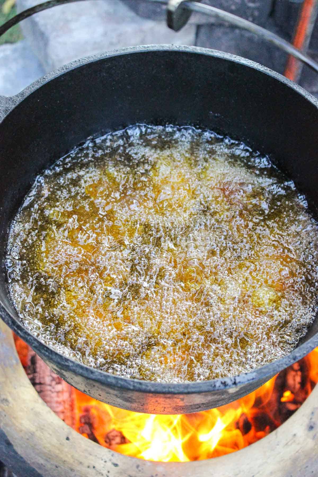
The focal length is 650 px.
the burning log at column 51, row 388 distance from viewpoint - 79 cm
